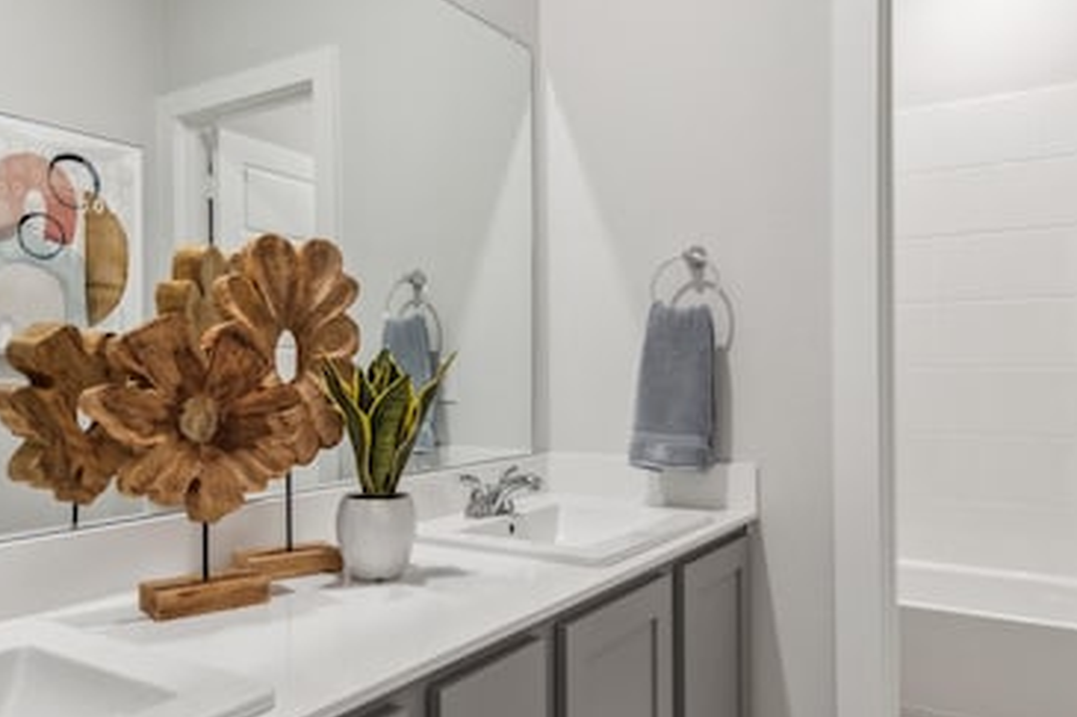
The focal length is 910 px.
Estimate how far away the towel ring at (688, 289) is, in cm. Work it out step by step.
Opposite edges: (652, 279), (735, 335)
True span ≈ 22.9 cm
Apparent span = √((735 - 652)² + (335 - 279)²) = 100 px
Depth = focal length · true span / apparent span = 910 · 22.9 / 100 = 208.4 cm
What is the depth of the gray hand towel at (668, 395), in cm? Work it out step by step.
Opposite edges: (678, 305), (671, 468)
True span ≈ 36.3 cm
Apparent span = √((678 - 671)² + (468 - 305)²) = 163 px
Depth = focal length · true span / apparent span = 910 · 36.3 / 163 = 202.7 cm
